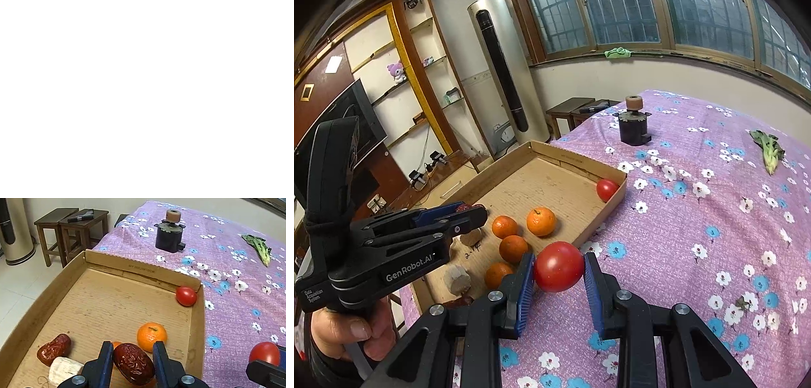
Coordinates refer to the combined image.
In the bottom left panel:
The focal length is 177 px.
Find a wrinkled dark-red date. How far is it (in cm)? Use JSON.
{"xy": [133, 363], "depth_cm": 10.5}
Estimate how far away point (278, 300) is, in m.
0.288
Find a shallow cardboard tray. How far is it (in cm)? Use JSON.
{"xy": [141, 268], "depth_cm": 27.8}
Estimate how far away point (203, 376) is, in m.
0.194
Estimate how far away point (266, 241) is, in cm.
52.6
